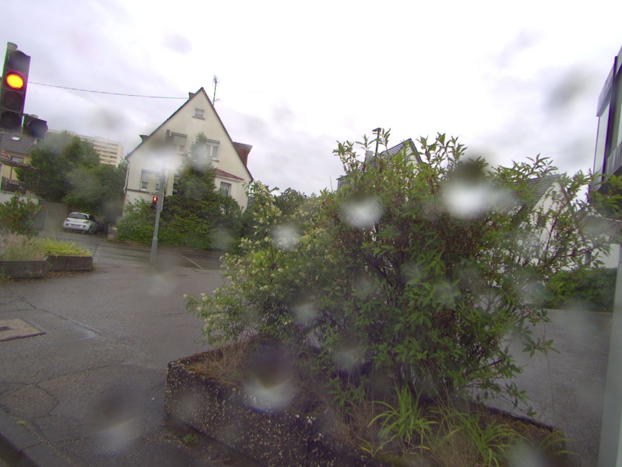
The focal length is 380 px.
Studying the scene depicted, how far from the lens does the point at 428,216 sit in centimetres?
218

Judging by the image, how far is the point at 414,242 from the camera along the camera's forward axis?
2202 millimetres

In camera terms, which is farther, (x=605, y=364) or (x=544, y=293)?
(x=605, y=364)

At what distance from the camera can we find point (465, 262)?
2152 mm

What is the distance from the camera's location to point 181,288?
8066 millimetres

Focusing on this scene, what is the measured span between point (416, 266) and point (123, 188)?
3228 cm

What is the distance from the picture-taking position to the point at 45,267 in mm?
7269

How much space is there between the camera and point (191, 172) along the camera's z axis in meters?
25.3

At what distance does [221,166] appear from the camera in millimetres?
28105

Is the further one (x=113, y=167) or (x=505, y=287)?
(x=113, y=167)

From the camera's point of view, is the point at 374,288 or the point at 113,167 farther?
the point at 113,167

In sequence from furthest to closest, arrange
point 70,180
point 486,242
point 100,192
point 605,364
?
1. point 70,180
2. point 100,192
3. point 605,364
4. point 486,242

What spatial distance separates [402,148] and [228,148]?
2671 centimetres

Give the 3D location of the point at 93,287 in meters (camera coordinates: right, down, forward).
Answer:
(-4.05, 0.96, 7.24)

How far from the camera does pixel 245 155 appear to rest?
2931 cm

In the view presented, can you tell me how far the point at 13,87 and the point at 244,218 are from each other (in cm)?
2116

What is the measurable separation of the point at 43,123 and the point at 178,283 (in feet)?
13.5

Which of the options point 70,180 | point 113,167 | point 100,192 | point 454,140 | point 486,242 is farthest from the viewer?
point 70,180

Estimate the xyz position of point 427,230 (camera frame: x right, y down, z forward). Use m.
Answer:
(0.68, -0.02, 2.21)

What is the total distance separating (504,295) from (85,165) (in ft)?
142

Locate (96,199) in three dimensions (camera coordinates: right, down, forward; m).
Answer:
(-16.12, -2.41, 29.35)

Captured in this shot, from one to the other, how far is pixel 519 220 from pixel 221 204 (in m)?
26.6

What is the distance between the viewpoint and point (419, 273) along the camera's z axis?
2.10 m
